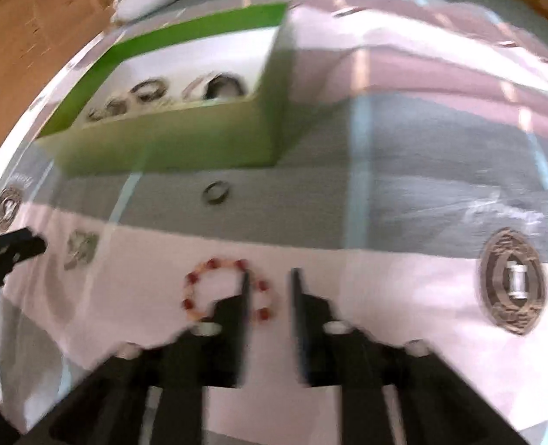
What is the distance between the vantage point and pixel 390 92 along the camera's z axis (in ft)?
0.737

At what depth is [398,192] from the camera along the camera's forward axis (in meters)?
0.180

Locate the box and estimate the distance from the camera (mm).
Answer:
(173,135), 185 mm

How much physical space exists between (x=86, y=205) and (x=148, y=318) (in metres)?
0.156

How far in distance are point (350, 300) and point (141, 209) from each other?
0.186 meters

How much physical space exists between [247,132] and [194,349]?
0.144m

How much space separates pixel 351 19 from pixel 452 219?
1.164ft

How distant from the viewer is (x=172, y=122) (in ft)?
0.564

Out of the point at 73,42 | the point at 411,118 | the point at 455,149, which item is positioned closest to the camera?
the point at 455,149

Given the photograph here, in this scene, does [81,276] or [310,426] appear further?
[81,276]

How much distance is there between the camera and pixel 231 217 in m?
0.196

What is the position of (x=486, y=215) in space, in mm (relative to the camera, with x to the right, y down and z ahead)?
(162, -3, 157)

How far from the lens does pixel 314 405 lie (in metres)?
0.129

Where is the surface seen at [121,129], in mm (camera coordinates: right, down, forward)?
(-122, -74, 180)

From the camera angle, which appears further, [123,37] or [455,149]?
[123,37]

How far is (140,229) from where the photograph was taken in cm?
20.7

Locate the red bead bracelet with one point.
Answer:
(224, 291)

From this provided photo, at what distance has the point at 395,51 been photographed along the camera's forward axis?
0.847 feet

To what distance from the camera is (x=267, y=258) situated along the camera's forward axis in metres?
0.177
